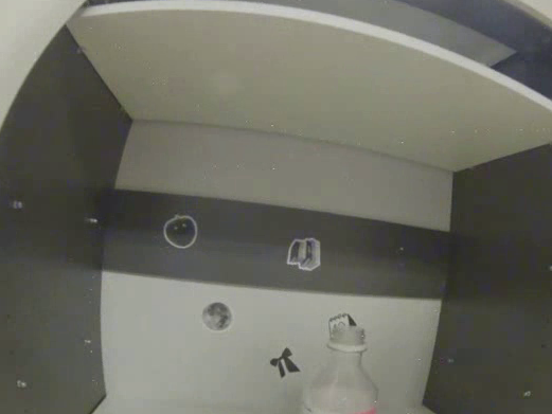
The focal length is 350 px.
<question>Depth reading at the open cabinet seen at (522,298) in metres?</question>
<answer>0.307</answer>
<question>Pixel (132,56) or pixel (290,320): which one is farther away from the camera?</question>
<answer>pixel (290,320)</answer>
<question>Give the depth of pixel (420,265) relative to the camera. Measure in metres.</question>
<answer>0.474</answer>
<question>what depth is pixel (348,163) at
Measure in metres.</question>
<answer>0.484</answer>
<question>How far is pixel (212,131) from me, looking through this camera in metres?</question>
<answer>0.464</answer>
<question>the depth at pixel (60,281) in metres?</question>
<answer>0.298</answer>
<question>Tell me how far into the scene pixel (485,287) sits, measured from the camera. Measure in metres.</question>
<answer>0.380</answer>
